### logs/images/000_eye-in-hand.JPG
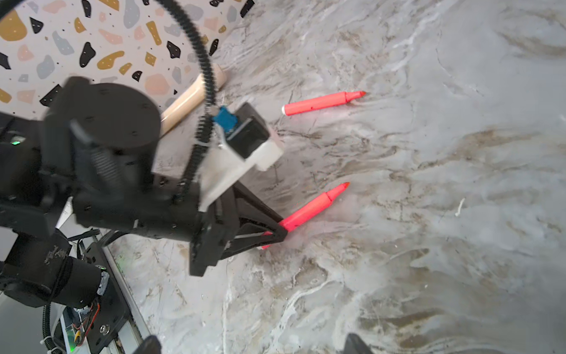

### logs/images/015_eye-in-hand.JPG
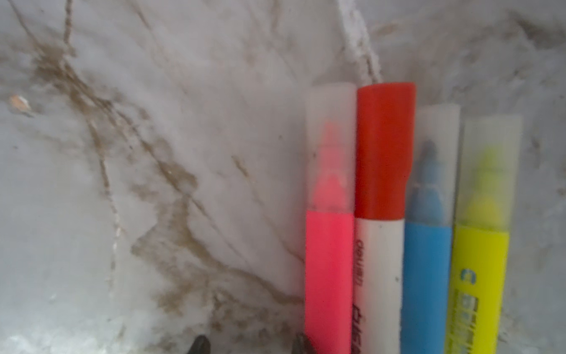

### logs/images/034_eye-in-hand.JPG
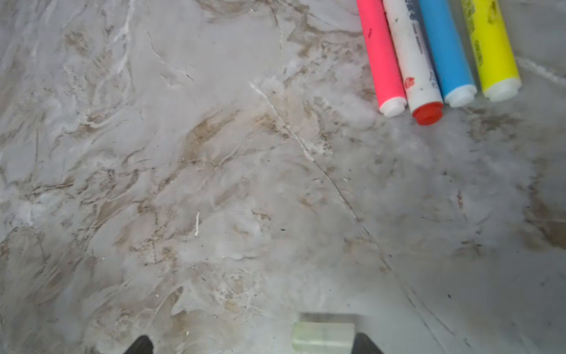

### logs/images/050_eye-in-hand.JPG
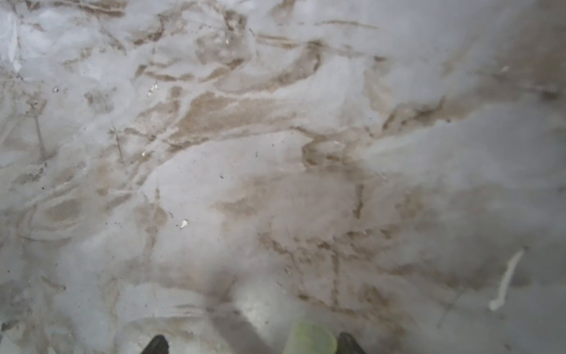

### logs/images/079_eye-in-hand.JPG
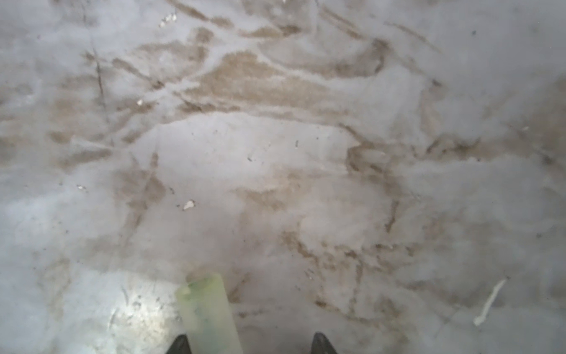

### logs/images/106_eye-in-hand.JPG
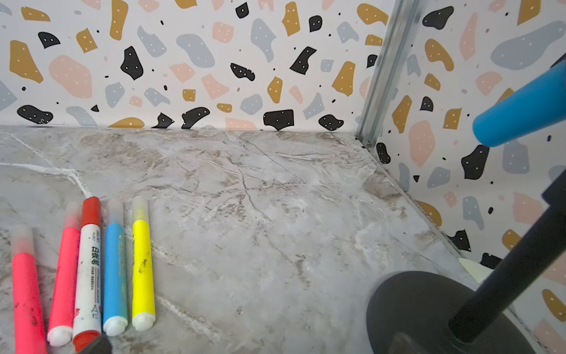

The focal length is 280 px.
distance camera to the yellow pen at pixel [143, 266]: 21.3 cm.
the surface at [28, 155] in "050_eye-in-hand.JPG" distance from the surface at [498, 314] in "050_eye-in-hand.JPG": 21.6 cm.
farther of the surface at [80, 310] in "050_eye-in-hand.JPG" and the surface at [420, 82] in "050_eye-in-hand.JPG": The surface at [80, 310] in "050_eye-in-hand.JPG".
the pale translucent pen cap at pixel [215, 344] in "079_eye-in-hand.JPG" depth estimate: 9.1 cm.
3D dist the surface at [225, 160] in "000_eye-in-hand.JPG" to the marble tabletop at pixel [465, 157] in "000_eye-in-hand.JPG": 23.5 cm.
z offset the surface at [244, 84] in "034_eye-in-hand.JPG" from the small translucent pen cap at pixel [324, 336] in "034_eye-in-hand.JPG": 7.6 cm.
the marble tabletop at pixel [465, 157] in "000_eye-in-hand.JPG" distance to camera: 30.0 cm.
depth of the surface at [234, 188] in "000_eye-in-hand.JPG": 28.9 cm.
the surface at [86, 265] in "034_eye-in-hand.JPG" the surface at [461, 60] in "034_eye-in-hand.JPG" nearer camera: The surface at [461, 60] in "034_eye-in-hand.JPG".
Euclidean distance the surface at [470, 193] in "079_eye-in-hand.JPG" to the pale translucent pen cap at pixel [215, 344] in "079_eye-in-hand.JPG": 10.1 cm.
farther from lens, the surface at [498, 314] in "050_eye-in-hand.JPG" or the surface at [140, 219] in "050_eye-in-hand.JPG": The surface at [140, 219] in "050_eye-in-hand.JPG".
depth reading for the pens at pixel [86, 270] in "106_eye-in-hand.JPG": 19.9 cm.
